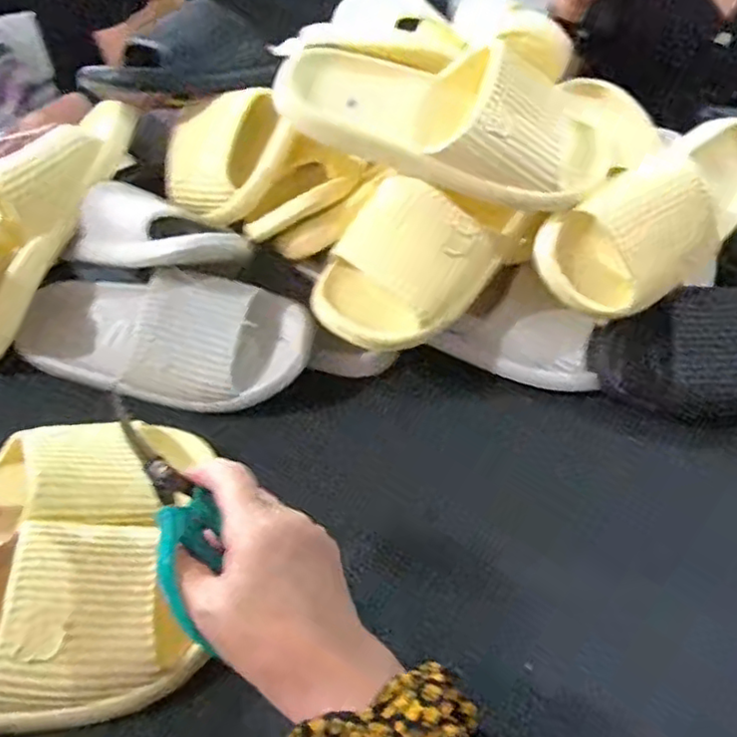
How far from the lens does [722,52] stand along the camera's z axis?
1270mm

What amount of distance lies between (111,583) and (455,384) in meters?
0.336

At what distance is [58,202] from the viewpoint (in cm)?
54.3

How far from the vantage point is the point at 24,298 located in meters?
0.562

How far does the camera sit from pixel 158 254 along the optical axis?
19.34 inches

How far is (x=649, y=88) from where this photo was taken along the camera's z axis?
4.338ft

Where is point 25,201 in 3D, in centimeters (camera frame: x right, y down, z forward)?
(-27.9, -13.5, 53.7)

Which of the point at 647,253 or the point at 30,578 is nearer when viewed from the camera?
the point at 30,578

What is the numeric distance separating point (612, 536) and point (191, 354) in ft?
1.308

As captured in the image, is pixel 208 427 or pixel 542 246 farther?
pixel 208 427

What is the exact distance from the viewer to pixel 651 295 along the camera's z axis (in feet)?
1.700

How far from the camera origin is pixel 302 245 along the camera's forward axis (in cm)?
54.2

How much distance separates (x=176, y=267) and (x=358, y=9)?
0.328 meters

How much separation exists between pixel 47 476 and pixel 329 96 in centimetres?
32.7

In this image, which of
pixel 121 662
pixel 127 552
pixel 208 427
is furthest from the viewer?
pixel 208 427

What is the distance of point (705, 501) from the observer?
57.2 centimetres

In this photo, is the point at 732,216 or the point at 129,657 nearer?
the point at 129,657

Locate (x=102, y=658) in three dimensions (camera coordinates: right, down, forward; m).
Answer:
(-0.143, 0.156, 0.347)

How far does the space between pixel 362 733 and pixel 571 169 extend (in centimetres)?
41.8

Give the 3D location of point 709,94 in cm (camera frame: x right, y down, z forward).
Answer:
(69.4, -55.8, 131.2)

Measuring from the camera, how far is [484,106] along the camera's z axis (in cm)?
45.1

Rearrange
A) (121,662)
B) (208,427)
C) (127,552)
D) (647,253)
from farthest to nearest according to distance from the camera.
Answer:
(208,427) → (647,253) → (127,552) → (121,662)

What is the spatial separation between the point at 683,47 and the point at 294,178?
1.111 meters
